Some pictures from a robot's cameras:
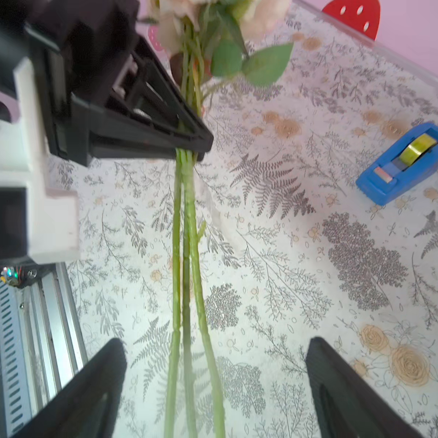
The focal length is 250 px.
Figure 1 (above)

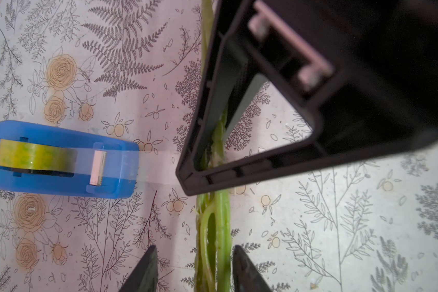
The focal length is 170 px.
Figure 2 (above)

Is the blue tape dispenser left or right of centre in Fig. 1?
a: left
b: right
b

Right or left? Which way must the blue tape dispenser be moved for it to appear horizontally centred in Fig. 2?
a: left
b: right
b

